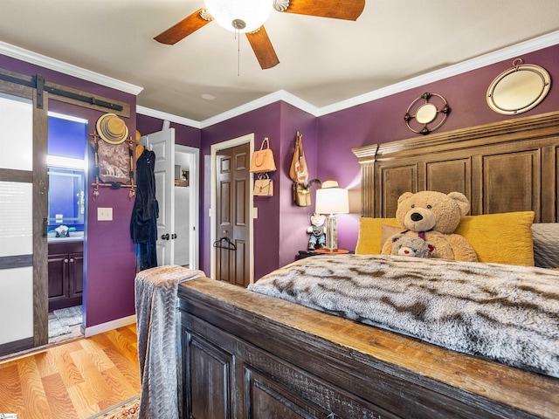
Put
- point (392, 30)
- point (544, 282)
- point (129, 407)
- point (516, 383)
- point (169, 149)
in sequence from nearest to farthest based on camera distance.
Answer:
point (516, 383) < point (544, 282) < point (129, 407) < point (392, 30) < point (169, 149)

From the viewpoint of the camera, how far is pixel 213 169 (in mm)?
3895

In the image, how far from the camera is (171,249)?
123 inches

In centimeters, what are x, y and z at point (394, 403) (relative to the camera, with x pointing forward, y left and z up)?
(50, -22, -37)

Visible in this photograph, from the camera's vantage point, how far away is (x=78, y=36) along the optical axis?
2061mm

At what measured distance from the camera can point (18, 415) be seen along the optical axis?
159 cm

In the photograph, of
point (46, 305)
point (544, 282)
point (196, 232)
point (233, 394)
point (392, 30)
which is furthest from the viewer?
point (196, 232)

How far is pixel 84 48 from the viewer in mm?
2219

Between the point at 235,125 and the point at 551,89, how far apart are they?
3091 millimetres

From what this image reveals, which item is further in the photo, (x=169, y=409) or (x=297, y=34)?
(x=297, y=34)

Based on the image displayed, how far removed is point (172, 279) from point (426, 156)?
2459mm

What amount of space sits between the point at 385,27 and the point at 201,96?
2075 millimetres

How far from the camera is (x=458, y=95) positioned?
2.49 metres

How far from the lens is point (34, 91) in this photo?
2.31 m

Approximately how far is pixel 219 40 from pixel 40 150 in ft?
5.97

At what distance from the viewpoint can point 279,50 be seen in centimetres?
225

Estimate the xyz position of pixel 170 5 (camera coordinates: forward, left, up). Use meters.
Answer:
(1.76, 0.71, 1.34)

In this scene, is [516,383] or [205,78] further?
[205,78]

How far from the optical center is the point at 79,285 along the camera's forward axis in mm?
3178

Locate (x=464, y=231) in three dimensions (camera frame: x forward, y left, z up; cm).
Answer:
(192, -132, -16)

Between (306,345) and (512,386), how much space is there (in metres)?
0.36

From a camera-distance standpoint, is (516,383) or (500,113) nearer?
(516,383)

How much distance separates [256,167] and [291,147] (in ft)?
1.59
